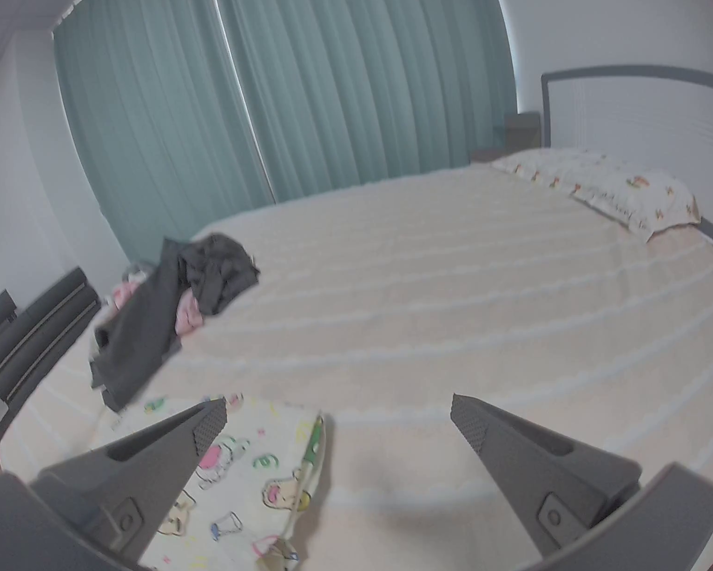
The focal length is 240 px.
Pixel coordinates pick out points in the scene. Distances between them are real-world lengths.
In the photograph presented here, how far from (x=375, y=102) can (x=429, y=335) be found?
1425 millimetres

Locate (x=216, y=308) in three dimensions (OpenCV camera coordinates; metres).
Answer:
(-0.288, 0.048, 0.446)

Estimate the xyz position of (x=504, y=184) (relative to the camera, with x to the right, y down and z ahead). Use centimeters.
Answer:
(52.1, -34.4, 73.7)

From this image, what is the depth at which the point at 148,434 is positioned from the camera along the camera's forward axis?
0.150ft

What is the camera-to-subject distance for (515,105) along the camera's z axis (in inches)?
46.11

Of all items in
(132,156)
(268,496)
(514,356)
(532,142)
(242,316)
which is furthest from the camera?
(132,156)

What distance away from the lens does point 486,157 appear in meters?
1.302

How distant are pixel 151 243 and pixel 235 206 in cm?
97.2

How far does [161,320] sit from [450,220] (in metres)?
0.673

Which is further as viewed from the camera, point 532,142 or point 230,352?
point 532,142

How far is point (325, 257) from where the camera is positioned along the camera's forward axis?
54.3 cm

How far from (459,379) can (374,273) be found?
253 mm

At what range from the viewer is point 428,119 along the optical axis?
1.247m

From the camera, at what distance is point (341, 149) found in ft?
4.376

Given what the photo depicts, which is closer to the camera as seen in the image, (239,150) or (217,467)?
(217,467)

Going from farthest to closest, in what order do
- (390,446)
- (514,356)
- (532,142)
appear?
(532,142) → (514,356) → (390,446)

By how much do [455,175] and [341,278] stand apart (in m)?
0.844

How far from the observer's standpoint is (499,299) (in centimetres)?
32.0

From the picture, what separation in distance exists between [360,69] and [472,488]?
165.3 centimetres

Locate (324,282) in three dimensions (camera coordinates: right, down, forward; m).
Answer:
(-0.061, -0.005, 0.452)

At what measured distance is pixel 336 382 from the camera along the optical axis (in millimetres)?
266

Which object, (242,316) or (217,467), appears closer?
(217,467)

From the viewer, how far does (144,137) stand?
1.171 m
